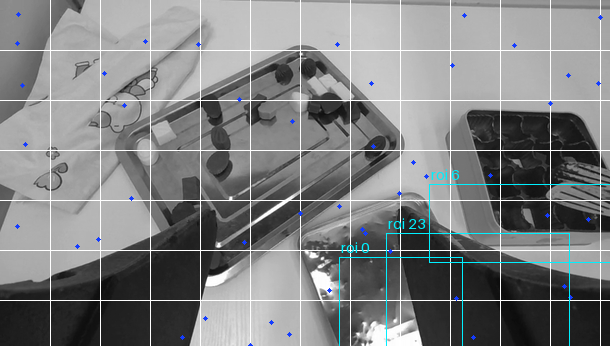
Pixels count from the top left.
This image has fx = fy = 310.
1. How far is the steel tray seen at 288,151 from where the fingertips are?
30.2cm
